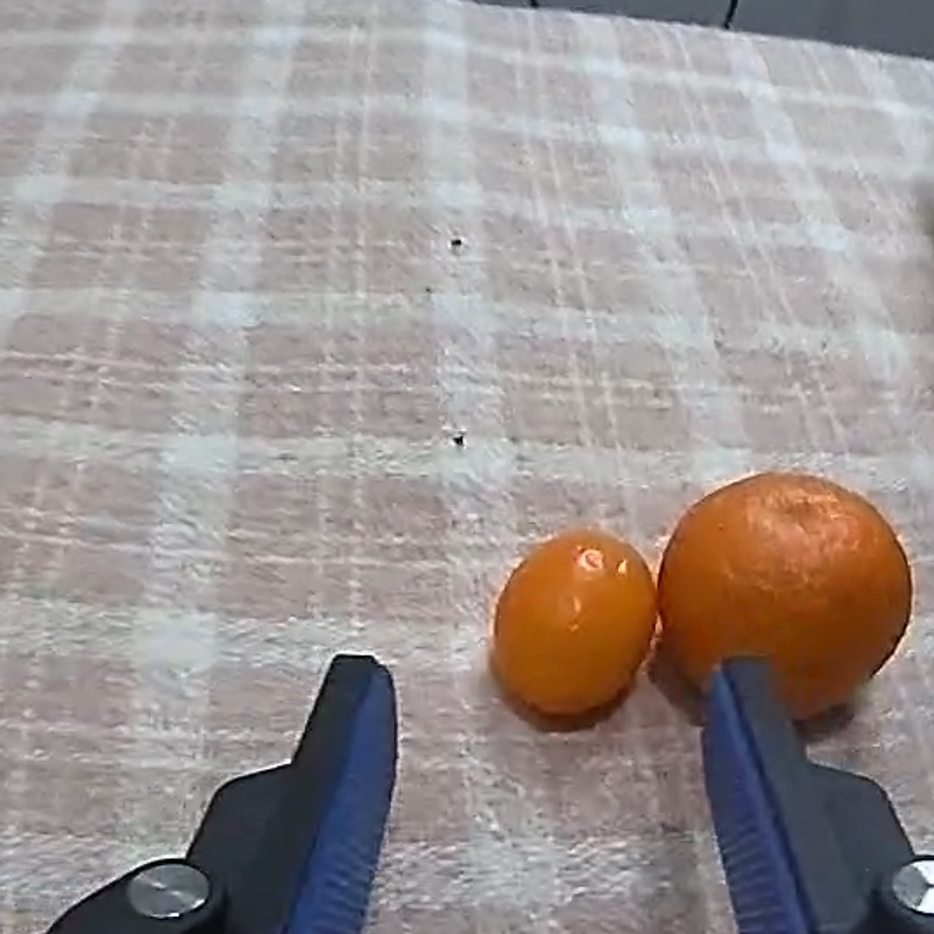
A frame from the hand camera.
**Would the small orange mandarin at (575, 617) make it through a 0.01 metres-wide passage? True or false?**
false

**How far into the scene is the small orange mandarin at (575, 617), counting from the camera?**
15.4 centimetres

